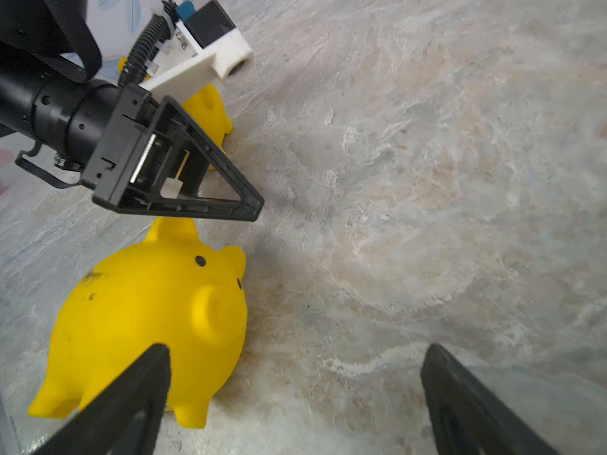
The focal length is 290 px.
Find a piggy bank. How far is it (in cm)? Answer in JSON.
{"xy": [162, 292], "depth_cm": 15.7}
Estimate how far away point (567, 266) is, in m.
0.178
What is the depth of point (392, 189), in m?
0.245
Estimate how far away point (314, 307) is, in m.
0.217
